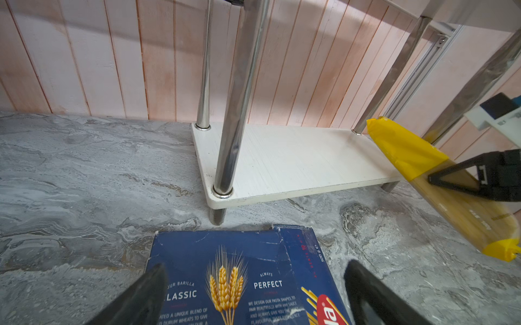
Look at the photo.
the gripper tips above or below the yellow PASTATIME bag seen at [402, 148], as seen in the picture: below
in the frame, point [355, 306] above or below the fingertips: below
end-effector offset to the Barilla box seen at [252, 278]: left 0.003 meters; down 0.076 meters; forward 0.045 meters
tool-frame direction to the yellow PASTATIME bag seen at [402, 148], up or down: down
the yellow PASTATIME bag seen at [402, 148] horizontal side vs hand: right
